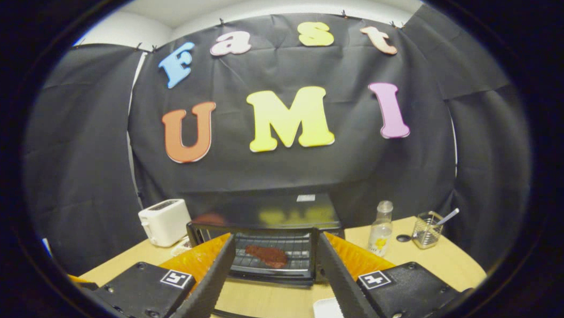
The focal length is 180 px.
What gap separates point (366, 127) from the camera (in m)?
0.699

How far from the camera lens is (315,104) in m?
0.730

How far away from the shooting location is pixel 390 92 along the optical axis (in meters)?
0.681

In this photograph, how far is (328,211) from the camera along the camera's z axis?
0.366 meters

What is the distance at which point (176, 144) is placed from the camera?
2.398 feet

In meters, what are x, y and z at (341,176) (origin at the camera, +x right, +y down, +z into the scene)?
(0.256, 0.082, 0.700)

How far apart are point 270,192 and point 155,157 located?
25.55 inches

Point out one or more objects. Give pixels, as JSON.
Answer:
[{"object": "small wire holder", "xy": [426, 230]}]

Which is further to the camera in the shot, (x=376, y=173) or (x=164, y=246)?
(x=376, y=173)

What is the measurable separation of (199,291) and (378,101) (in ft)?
2.970

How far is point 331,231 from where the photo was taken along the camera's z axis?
11.05 inches

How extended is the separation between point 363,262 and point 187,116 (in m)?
0.893

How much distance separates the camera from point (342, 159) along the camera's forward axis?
2.310ft

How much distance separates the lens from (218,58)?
0.721 meters

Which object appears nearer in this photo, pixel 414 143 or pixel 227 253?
pixel 227 253

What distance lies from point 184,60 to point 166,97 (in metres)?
0.279

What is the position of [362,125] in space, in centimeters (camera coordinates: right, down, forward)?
(36.3, -17.3, 70.2)

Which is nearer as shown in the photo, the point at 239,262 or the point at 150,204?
the point at 239,262
